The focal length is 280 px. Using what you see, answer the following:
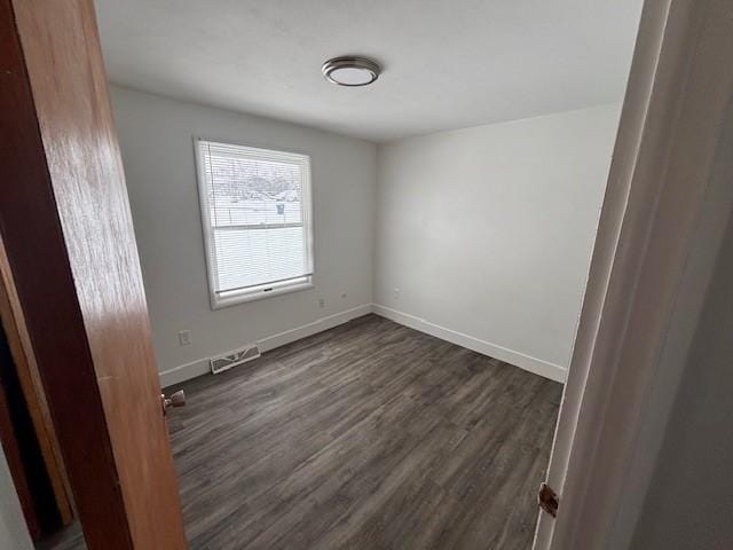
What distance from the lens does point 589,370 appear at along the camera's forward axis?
46 centimetres

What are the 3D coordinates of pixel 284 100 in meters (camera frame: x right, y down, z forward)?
(-0.63, -1.34, 2.12)

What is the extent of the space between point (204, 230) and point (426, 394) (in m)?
2.38

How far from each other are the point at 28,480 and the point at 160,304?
1.27 metres

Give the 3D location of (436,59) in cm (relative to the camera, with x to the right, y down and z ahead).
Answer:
(38, -117, 149)

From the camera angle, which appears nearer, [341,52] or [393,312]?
[341,52]

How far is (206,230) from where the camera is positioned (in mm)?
2416

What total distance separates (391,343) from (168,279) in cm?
227

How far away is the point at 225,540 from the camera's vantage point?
129 cm

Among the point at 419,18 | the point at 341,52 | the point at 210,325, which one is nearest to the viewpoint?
the point at 419,18

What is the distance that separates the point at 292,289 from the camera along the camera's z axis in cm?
311

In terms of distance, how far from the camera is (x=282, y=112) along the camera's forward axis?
7.98 feet

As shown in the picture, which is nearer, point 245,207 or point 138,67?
point 138,67

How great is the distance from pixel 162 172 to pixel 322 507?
8.24ft

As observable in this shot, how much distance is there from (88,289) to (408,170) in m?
3.34

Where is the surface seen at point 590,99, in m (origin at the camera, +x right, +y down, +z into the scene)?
(1.61, -1.27, 1.99)

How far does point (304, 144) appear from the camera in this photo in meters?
2.92

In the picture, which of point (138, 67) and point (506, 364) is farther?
point (506, 364)

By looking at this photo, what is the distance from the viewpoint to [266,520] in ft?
4.49

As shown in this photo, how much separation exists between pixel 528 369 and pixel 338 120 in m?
3.04

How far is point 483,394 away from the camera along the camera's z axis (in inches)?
92.8

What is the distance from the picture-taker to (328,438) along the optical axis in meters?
1.87

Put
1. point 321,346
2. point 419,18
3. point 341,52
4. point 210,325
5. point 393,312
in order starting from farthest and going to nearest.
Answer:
point 393,312
point 321,346
point 210,325
point 341,52
point 419,18
